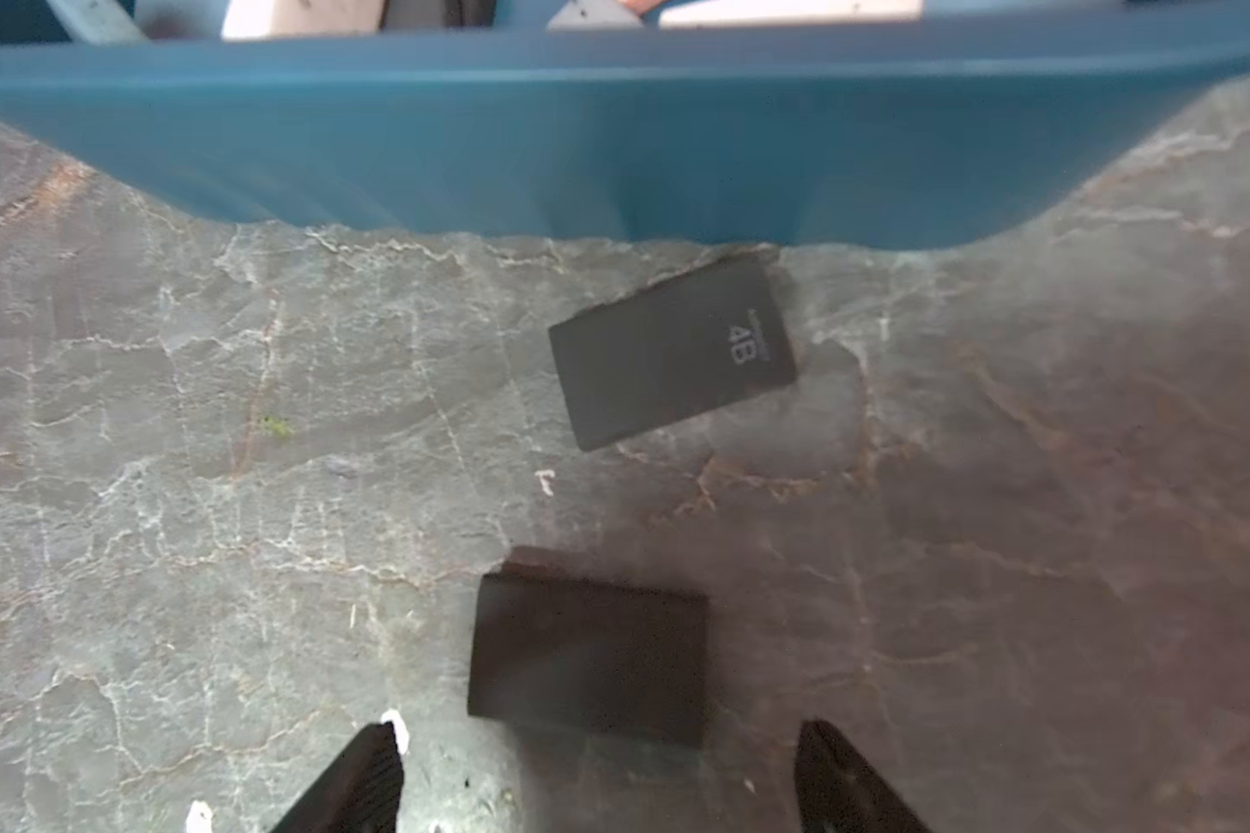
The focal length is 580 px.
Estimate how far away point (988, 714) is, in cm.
10.2
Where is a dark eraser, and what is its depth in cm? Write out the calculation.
Position in the image: (587, 655)
Endpoints: (472, 643), (705, 672)
Span in pixels = √((705 - 472)² + (672 - 643)²) = 235 px
Actual span ≈ 4.4 cm
Distance = focal length × actual span / span in pixels = 580 × 4.4 / 235 = 10.9 cm
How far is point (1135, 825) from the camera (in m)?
0.10
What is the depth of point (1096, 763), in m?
0.10
